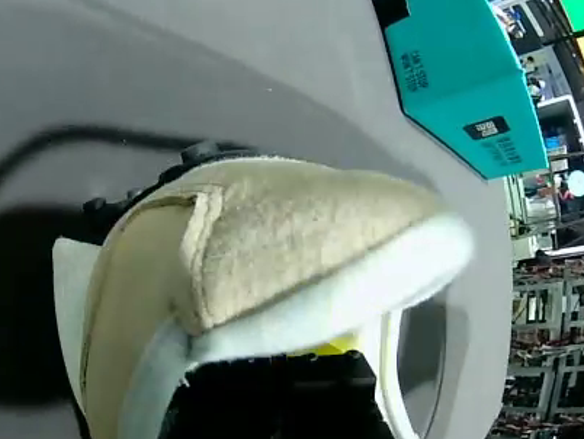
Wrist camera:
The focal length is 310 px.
The z-distance from the camera to pixel [252, 38] is eighteen centimetres.
The z-distance from the camera to pixel [146, 103] is thirteen centimetres.
The z-distance from the camera to pixel [474, 151] is thirty-nine centimetres.
The z-distance from the camera to pixel [212, 18] is sixteen centimetres.
The z-distance from the camera to pixel [499, 48] is twenty-one centimetres.
The z-distance from the camera to pixel [54, 103] is ten centimetres.
Looking through the camera, pixel [512, 131] is about thirty-one centimetres away.
The actual distance between pixel [212, 18] and pixel [499, 48] is close to twenty-five centimetres.
